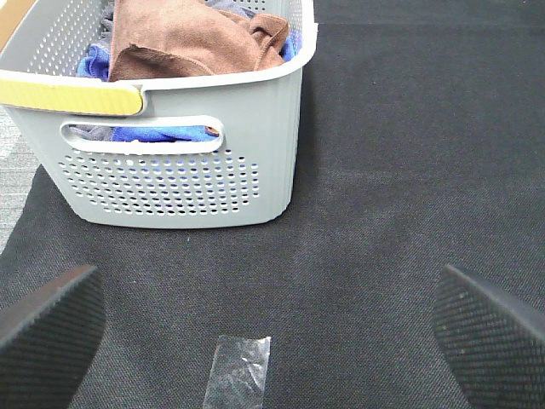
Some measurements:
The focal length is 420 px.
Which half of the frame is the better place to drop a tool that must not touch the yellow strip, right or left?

right

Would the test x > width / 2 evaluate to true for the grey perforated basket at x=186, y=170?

no

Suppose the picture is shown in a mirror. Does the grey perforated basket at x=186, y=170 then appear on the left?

no

